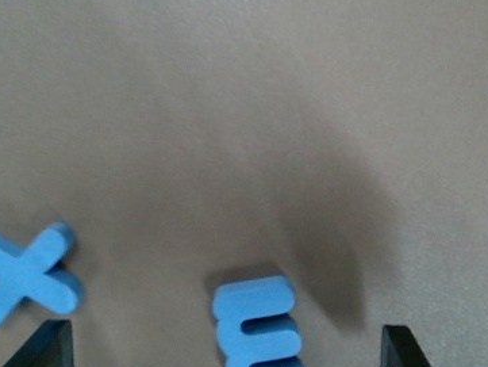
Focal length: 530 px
how much the gripper must go left-right, up-down and front-back for touching the blue cross-shaped letter? Answer: It needs 5.9 centimetres to the left, 2.8 centimetres up and 1.0 centimetres back.
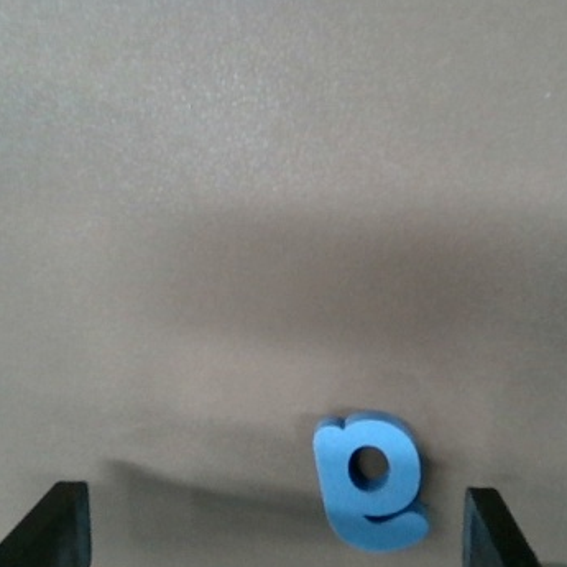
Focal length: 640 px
how much the gripper must go left-right, up-down and front-back for touching the blue letter? Answer: It needs 2.4 centimetres to the right, 0.6 centimetres up and 1.1 centimetres back.
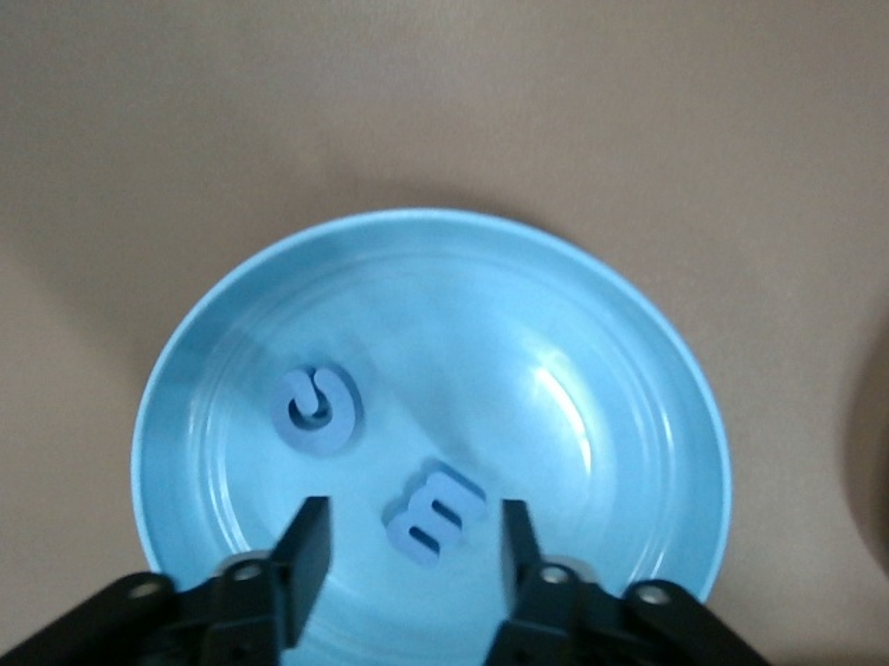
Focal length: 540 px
how much the gripper must go left-right, up-down and front-back for touching the blue plate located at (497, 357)? Answer: It needs 2.7 centimetres to the right, 5.4 centimetres up and 2.5 centimetres forward.
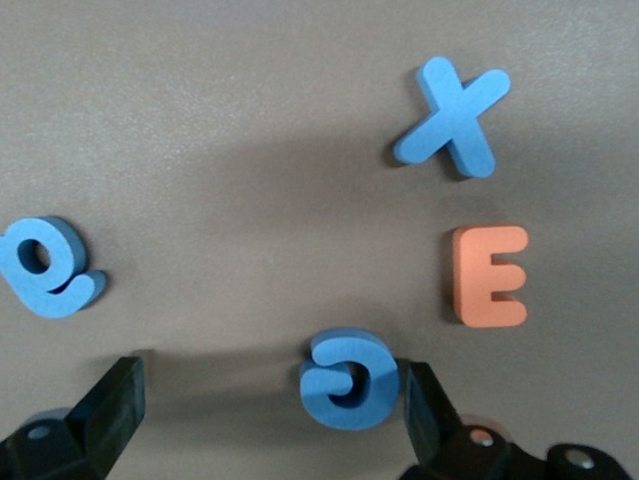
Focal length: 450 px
how much the gripper must go left-right, up-down and front-back for touching the small blue letter located at (32, 280)? Answer: It needs 7.4 centimetres to the left, 4.3 centimetres up and 2.2 centimetres back.
